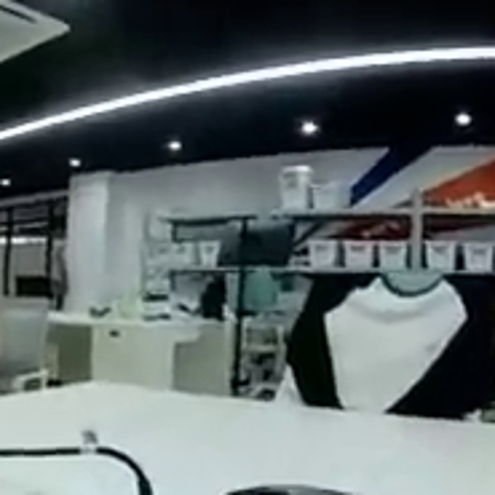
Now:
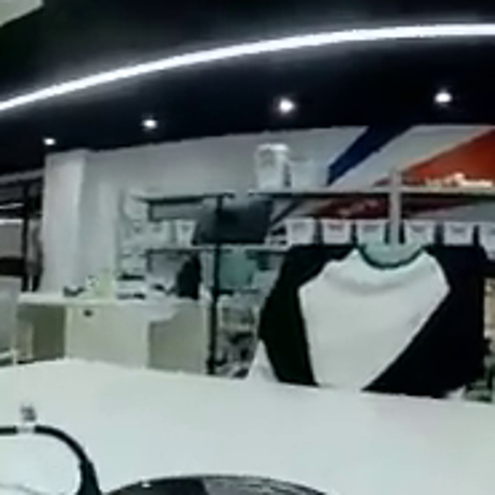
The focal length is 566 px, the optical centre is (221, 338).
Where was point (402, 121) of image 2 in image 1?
[423, 143]
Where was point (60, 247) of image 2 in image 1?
[85, 267]
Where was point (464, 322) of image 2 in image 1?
[480, 348]
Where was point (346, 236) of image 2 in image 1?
[368, 258]
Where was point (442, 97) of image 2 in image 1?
[462, 119]
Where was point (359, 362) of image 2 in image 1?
[382, 386]
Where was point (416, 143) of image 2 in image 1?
[436, 164]
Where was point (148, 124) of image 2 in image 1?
[172, 146]
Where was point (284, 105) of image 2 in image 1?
[306, 128]
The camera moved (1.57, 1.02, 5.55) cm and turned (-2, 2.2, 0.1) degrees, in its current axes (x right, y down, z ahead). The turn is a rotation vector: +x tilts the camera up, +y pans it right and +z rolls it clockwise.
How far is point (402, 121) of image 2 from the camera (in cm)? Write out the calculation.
In image 1: (423, 143)
Lens distortion: too large to triangulate
Estimated depth ~ 474.9 cm
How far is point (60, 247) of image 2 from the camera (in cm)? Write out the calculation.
In image 1: (85, 267)
Lens distortion: too large to triangulate
Estimated depth ~ 532.0 cm
